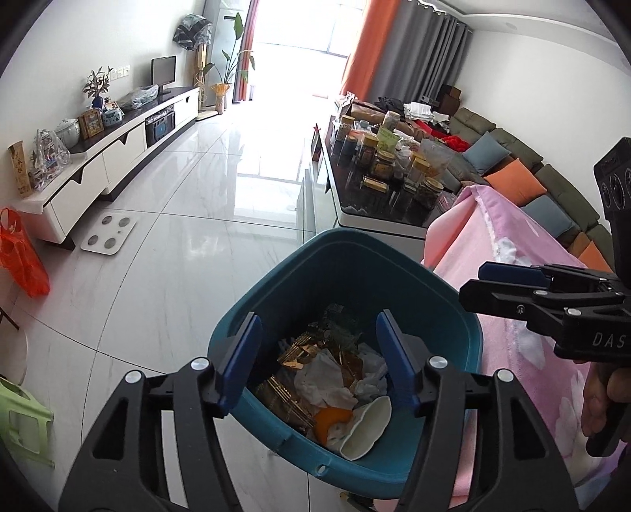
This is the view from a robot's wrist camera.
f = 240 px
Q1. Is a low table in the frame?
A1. yep

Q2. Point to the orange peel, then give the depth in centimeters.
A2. x=331, y=420, 20.6 cm

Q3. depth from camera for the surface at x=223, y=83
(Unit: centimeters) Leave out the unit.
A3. 210.4

